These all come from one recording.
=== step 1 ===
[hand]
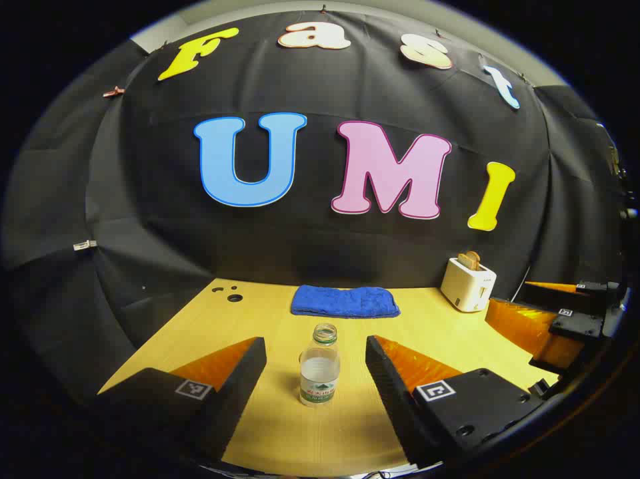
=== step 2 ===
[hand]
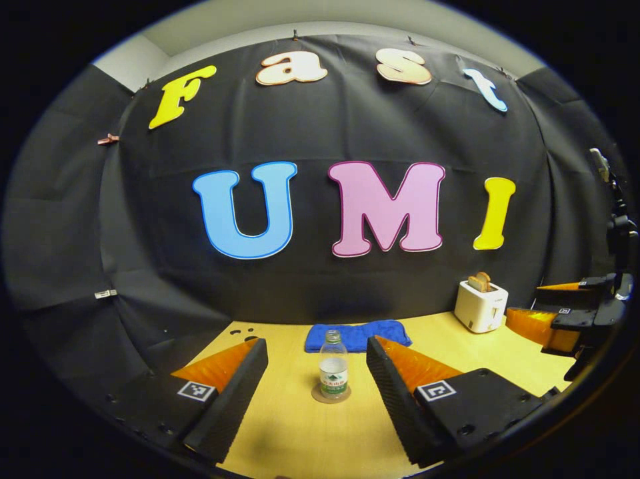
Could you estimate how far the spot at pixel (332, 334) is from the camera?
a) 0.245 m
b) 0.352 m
b
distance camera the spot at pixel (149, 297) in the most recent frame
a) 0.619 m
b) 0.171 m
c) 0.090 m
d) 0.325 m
a
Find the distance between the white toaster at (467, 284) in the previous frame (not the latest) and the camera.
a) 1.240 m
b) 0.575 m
b
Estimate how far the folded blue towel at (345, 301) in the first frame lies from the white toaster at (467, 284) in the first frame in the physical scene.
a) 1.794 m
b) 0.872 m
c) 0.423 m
c
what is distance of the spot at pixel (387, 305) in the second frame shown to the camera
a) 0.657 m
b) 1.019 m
a
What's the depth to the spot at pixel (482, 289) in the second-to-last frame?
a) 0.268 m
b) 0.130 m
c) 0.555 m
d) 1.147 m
c
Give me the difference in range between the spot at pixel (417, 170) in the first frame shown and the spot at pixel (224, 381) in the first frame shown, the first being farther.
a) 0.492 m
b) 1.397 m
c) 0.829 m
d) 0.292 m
a
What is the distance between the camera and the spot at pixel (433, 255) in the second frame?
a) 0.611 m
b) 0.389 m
a
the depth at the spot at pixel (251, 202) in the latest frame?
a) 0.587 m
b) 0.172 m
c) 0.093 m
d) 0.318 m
a
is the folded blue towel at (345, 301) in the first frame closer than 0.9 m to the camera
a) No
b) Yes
b
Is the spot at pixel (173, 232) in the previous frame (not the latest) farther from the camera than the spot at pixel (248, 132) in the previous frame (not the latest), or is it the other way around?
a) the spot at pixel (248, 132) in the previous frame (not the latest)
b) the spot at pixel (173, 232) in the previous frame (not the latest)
b
